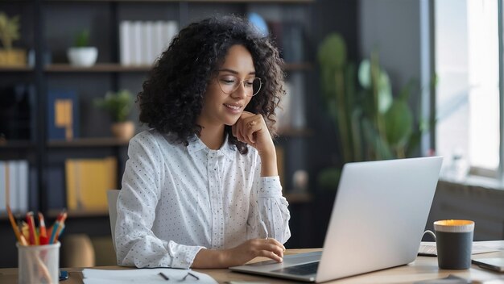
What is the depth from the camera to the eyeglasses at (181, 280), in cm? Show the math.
Edges: (160, 276), (198, 276)
True size across the line of sight ≈ 8.1 cm
Apparent size = 198 - 160 = 38 px
Focal length ≈ 810 px
Depth = focal length * true size / apparent size = 810 * 8.1 / 38 = 172.7 cm
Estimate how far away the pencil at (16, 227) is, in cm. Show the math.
Edges: (6, 205), (27, 245)
True size across the line of sight ≈ 8.6 cm
Apparent size = sqrt((27 - 6)^2 + (245 - 205)^2) = 45 px
Depth = focal length * true size / apparent size = 810 * 8.6 / 45 = 154.8 cm
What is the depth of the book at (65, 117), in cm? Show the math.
Edges: (62, 89), (63, 139)
True size across the line of sight ≈ 29.1 cm
Apparent size = sqrt((63 - 62)^2 + (139 - 89)^2) = 50 px
Depth = focal length * true size / apparent size = 810 * 29.1 / 50 = 471.4 cm
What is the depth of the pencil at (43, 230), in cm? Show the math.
Edges: (42, 213), (44, 244)
True size across the line of sight ≈ 5.9 cm
Apparent size = sqrt((44 - 42)^2 + (244 - 213)^2) = 31 px
Depth = focal length * true size / apparent size = 810 * 5.9 / 31 = 154.2 cm
